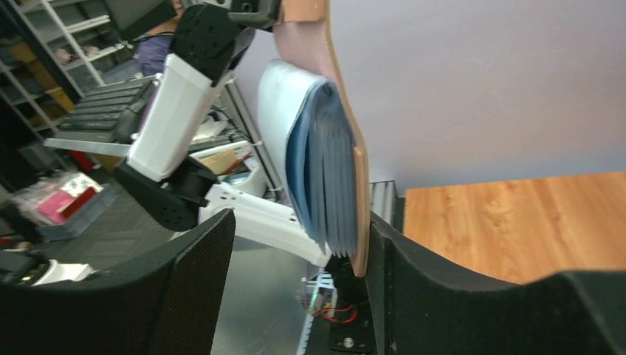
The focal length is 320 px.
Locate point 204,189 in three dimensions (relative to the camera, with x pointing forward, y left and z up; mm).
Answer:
(459, 152, -20)

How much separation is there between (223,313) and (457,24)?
2.196ft

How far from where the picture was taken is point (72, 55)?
3413 millimetres

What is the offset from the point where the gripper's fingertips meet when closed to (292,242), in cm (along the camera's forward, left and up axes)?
(30.1, 1.9, -7.6)

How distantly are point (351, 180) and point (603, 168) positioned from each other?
29.05 inches

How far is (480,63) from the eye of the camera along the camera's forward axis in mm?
563

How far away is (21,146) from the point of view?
3617mm

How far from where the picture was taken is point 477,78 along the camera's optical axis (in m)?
0.579

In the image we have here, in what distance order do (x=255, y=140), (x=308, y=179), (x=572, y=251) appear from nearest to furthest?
(x=308, y=179) < (x=572, y=251) < (x=255, y=140)

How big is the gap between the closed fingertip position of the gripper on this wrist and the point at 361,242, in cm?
3.4

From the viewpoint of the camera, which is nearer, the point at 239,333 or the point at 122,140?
the point at 122,140

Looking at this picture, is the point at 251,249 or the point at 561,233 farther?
the point at 251,249

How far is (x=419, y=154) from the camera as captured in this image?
0.699m

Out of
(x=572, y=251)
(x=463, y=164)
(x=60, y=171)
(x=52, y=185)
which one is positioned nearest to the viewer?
(x=572, y=251)

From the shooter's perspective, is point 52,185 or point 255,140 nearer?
point 255,140

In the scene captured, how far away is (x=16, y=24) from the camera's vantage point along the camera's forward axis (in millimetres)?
3224

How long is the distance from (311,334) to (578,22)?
648mm

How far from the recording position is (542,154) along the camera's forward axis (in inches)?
24.62

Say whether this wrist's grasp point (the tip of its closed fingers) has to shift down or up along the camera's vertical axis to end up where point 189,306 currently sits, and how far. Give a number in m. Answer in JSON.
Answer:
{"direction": "down", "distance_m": 0.020}

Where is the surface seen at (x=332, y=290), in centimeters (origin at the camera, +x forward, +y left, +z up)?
(56.0, -4.0, -20.2)

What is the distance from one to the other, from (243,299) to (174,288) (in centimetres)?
57.8

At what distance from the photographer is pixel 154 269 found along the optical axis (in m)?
0.079

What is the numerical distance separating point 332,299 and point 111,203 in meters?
3.377

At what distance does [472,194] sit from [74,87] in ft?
14.295

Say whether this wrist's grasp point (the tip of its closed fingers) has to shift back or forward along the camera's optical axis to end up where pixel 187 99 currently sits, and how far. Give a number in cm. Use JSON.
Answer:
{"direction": "forward", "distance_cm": 19.2}

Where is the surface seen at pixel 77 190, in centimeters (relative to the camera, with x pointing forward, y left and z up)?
(303.1, 224.3, -14.3)

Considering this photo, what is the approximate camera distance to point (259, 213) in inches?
17.74
